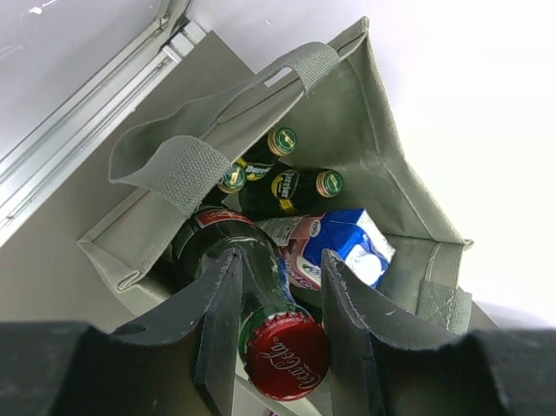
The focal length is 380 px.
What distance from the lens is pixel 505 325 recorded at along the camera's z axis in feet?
2.66

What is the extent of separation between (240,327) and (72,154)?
0.42 m

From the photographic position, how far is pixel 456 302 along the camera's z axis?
0.32 m

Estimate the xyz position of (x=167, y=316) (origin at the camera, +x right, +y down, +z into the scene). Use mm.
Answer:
(-24, 23, 81)

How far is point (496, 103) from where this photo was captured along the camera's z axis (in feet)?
1.28

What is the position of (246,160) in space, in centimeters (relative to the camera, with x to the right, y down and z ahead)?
(-3.5, -5.2, 41.8)

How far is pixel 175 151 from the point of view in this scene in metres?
0.21

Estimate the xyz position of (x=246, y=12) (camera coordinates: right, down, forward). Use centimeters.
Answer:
(-4.0, -25.1, 48.1)

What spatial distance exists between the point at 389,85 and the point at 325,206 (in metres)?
0.17

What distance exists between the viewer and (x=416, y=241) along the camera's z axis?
0.37m

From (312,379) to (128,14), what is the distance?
0.46m

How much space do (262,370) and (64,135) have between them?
460 mm

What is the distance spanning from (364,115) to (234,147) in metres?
0.14

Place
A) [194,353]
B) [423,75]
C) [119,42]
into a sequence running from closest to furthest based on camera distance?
[194,353] < [423,75] < [119,42]

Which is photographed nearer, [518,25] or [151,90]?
[518,25]

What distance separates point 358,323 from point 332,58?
21.5 cm

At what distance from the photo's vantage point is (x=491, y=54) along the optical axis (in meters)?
0.35

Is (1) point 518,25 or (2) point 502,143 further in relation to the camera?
(2) point 502,143

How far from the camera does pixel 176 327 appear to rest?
0.07m

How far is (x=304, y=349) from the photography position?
11.8 cm

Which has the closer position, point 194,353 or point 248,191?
point 194,353

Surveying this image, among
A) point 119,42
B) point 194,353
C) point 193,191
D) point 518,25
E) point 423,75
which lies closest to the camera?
point 194,353

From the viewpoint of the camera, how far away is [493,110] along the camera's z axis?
15.72 inches
